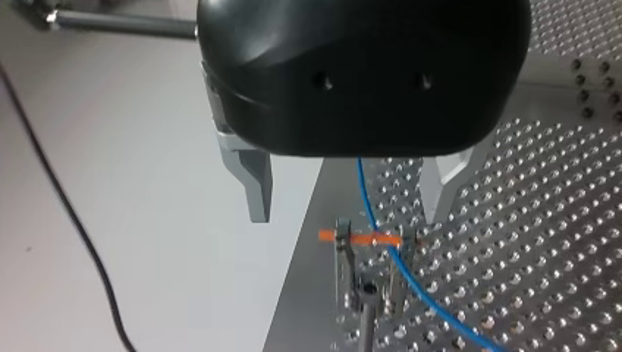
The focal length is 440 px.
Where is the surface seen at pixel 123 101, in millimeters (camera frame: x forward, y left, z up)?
(1657, 711, 326)

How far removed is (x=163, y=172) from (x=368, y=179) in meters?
1.104

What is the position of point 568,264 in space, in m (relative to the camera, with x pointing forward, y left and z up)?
(0.349, -0.197, -0.058)

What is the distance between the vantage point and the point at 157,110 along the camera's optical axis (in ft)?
5.278

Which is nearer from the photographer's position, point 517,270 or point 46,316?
point 517,270

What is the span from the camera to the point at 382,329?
320 mm

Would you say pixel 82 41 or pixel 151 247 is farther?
pixel 82 41

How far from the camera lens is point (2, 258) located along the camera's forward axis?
3.958 feet

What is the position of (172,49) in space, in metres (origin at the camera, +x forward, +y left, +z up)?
(1.875, 0.602, 0.591)

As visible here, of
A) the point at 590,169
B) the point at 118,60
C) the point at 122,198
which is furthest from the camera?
the point at 118,60

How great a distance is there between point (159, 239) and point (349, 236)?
44.22 inches

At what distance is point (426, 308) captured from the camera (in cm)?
32.9

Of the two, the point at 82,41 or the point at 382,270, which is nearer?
the point at 382,270

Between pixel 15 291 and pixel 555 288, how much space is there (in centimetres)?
125.9

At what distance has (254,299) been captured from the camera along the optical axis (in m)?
1.071

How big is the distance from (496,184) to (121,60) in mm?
1806

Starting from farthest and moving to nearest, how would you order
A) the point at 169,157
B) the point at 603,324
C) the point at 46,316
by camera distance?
the point at 169,157 > the point at 46,316 > the point at 603,324

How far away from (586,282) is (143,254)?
107.2 centimetres

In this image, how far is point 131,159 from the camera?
4.734 ft

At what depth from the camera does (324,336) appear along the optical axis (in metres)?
0.318

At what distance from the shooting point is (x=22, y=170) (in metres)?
1.430

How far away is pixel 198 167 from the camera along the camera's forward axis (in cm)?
139.1

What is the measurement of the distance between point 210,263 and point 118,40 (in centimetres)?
129.5
